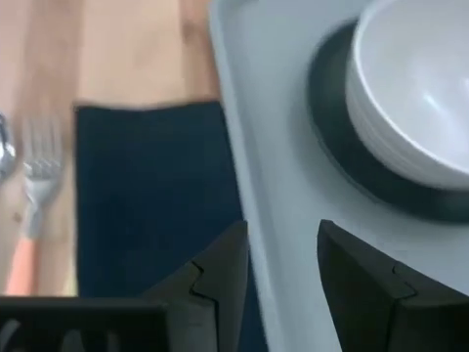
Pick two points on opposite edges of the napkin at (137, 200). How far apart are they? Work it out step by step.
Physical span ≈ 10.9 cm
Edge pixels: (77, 202), (237, 197)
Span in the image = √((237 − 77)² + (202 − 197)²) = 160 px
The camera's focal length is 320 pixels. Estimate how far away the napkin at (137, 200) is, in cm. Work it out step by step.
Distance from the camera = focal length × physical span / span in the image = 320 × 10.9 / 160 = 21.8 cm
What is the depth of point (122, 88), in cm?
26.7
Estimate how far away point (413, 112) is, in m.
0.28
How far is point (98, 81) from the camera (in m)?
0.27
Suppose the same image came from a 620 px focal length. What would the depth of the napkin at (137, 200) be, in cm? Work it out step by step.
Distance from the camera = focal length × physical span / span in the image = 620 × 10.9 / 160 = 42.2 cm
